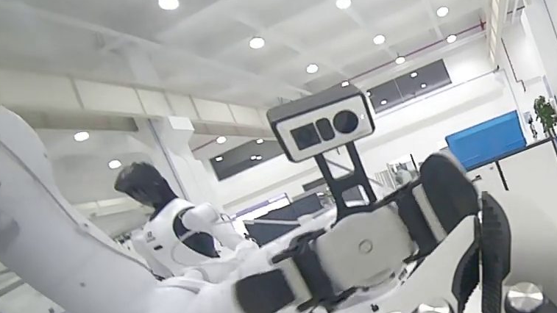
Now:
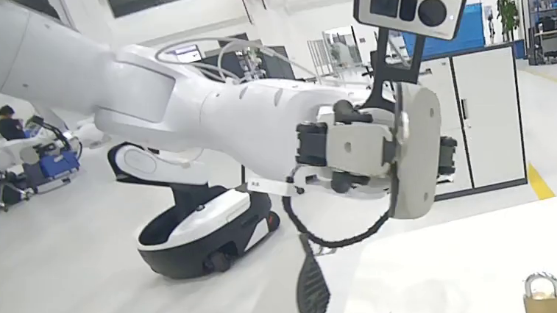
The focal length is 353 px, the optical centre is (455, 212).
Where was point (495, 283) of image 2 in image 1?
out of view
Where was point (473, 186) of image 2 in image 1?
hidden
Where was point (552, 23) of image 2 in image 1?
out of view
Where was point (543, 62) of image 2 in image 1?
out of view
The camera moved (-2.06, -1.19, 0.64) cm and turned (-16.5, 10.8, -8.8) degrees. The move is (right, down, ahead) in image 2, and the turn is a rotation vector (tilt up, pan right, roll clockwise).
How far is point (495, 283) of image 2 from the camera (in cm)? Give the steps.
Same point in image 1: out of view, so can't triangulate
Depth ≈ 47.4 cm
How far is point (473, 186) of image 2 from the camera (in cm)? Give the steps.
Same point in image 1: hidden, so can't triangulate
Depth ≈ 250.1 cm
